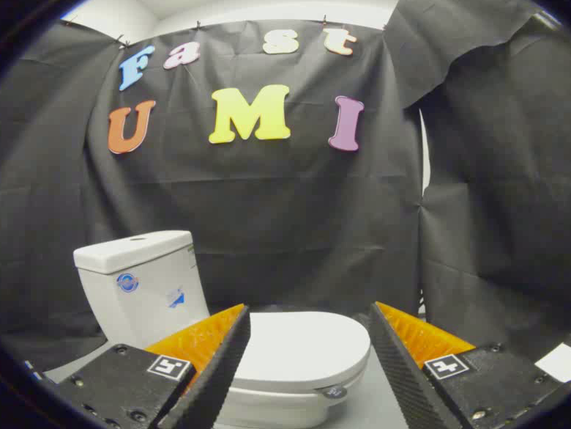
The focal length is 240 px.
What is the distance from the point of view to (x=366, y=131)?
1018 millimetres

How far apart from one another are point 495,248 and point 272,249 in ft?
3.164

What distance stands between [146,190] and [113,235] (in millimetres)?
389

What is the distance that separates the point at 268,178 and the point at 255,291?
0.678 m

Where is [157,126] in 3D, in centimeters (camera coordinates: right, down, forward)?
(-69.3, -52.3, 102.3)

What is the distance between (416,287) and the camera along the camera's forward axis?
1.007 meters

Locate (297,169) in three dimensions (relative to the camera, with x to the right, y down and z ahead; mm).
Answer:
(53, -241, 1075)

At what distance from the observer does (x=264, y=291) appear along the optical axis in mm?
1201

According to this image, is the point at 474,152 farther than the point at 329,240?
No

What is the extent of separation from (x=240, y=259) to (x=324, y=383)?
0.887 m

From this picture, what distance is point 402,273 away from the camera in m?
1.025

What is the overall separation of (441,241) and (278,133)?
0.878 m

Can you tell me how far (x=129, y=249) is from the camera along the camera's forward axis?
38.7cm

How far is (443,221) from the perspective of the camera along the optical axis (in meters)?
0.756

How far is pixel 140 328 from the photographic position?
35.3 centimetres

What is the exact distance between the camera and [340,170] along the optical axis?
1.073 m

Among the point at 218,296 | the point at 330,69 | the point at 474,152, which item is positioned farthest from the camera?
the point at 218,296

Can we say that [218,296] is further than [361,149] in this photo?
Yes

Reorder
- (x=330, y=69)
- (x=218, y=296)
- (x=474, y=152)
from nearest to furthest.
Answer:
(x=474, y=152), (x=330, y=69), (x=218, y=296)

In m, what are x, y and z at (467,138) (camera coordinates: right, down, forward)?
(0.565, -0.281, 0.542)

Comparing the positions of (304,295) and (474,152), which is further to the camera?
(304,295)

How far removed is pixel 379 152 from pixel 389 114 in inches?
9.04

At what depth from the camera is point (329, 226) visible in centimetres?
113.0
